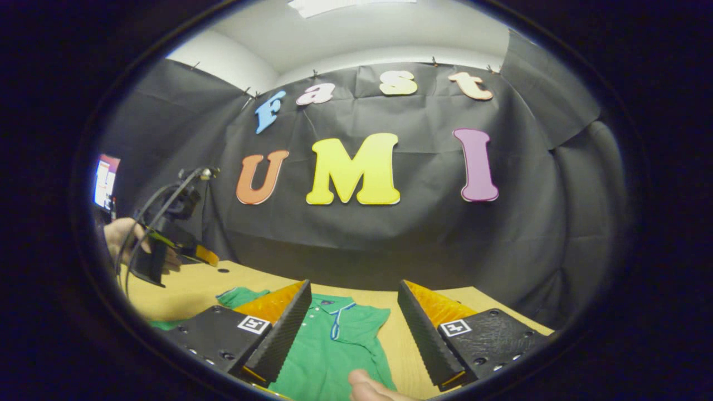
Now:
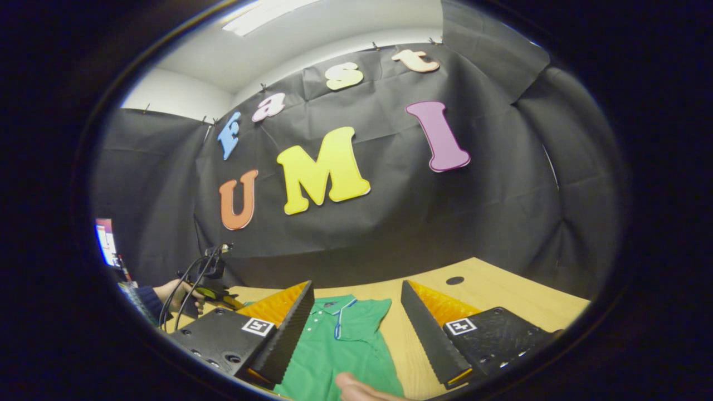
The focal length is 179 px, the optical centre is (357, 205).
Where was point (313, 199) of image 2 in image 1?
[340, 195]
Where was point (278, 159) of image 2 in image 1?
[314, 147]
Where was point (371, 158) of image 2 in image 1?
[408, 171]
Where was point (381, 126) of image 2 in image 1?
[424, 142]
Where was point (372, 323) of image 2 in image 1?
[370, 329]
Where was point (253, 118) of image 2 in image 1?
[297, 101]
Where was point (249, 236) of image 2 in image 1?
[261, 215]
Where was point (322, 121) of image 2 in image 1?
[367, 122]
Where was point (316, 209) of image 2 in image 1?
[339, 206]
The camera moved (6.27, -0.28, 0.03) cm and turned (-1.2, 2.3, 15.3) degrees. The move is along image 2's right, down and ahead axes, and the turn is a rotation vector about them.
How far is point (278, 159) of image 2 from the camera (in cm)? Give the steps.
Match in image 1: (314, 147)
Lens distortion: too large to triangulate
Estimated depth: about 71.4 cm
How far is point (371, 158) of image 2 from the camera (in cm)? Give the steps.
Match in image 1: (408, 171)
Lens distortion: too large to triangulate
Estimated depth: about 59.9 cm
